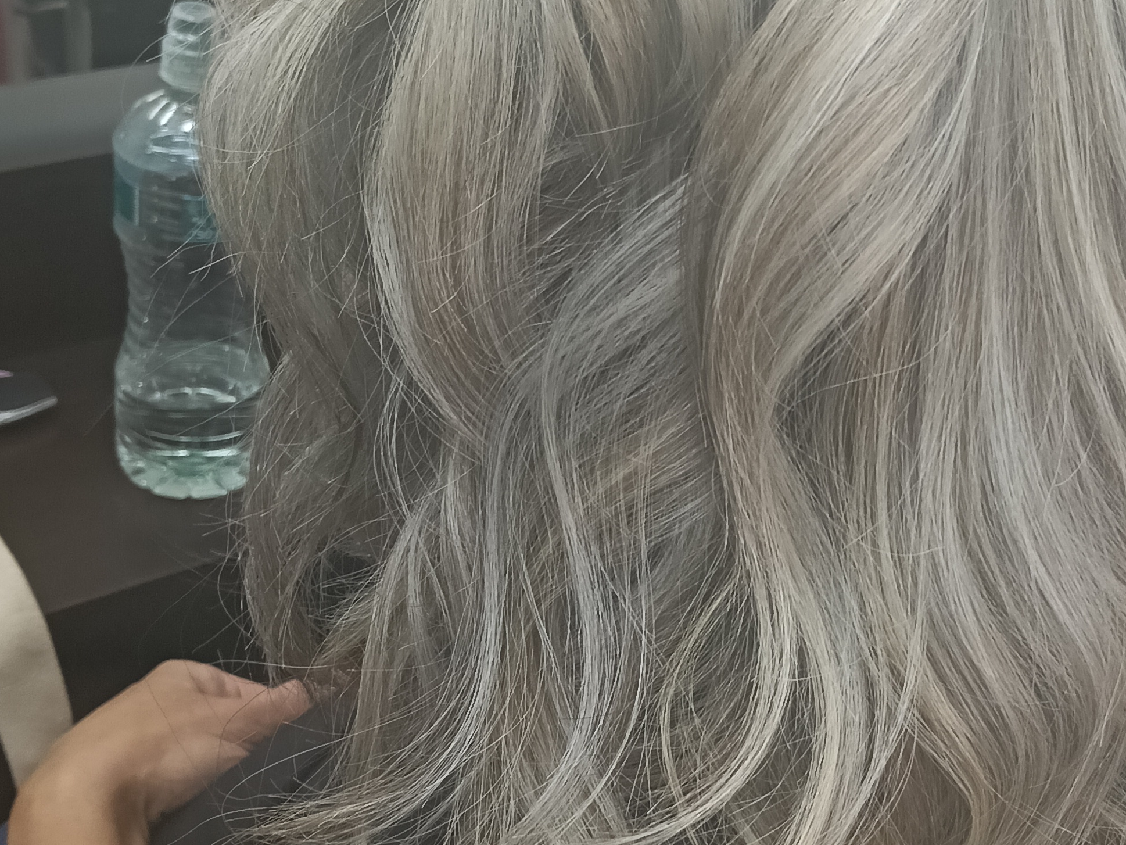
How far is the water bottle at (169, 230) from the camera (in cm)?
89.8
